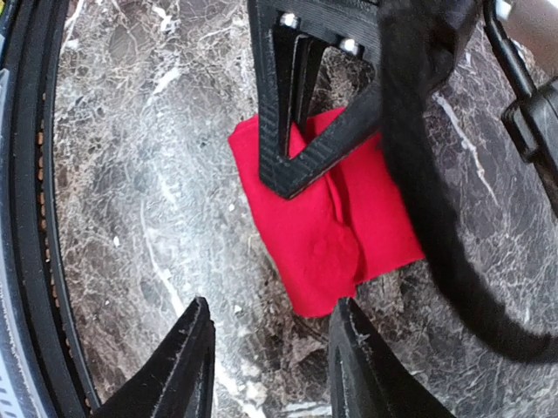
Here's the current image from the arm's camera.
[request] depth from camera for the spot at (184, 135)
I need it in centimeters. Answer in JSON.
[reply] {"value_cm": 14}
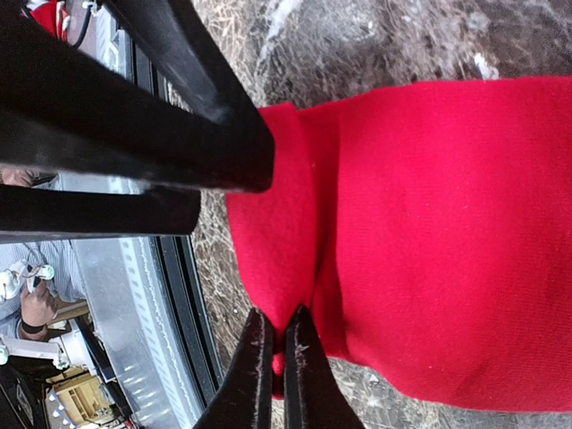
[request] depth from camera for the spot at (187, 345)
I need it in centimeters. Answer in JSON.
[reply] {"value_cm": 19}
